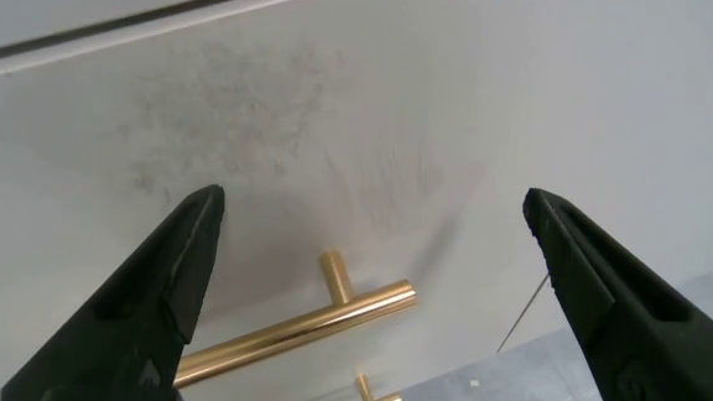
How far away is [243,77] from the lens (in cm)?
13.2

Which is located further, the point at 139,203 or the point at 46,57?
the point at 139,203

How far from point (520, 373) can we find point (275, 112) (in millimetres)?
595

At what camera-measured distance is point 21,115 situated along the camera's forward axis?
11.6 centimetres

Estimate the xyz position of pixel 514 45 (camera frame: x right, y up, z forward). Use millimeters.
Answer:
(62, 61, 161)

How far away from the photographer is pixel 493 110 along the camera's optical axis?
182 mm

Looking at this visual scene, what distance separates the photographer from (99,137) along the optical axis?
0.129 m

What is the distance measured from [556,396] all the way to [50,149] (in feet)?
2.137

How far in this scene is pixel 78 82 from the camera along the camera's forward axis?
11.6 centimetres

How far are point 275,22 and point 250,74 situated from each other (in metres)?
0.019

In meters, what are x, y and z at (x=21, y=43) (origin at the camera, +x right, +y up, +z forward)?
(-0.089, 0.042, 0.105)

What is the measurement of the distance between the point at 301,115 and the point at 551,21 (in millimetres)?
104

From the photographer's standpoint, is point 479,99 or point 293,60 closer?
point 293,60

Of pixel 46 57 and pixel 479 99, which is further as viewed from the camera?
pixel 479 99

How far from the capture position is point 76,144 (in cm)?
12.8

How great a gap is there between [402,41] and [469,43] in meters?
0.029

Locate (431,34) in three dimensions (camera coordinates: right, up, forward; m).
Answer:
(0.027, 0.060, 0.146)

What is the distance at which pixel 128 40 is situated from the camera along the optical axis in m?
0.113

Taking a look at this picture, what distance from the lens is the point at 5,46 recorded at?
0.342 ft

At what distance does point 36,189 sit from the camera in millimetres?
134

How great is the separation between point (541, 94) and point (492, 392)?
0.519m
